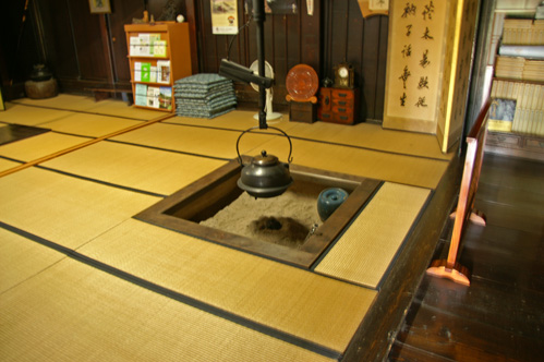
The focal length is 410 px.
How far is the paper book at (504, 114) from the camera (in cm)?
385.9
